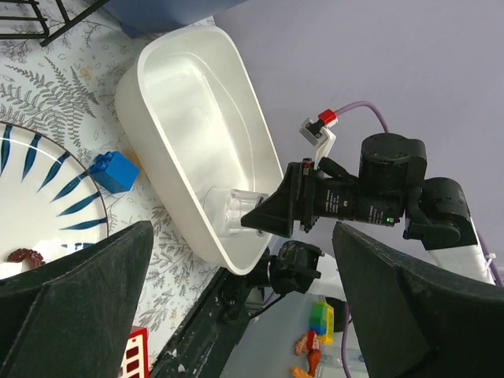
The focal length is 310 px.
Operator: Turned upside down by a half turn, would the image show the blue block at column 113, row 171 in its left half?
Robot: No.
Operator: If this photo were rotated a quarter turn clockwise, which part would the plate at column 53, row 212 end up in, top or bottom?
Robot: Top.
Operator: If a curtain were drawn across the photo starting from the right edge, would the blue block at column 113, row 171 be hidden before the centre is?
Robot: No.
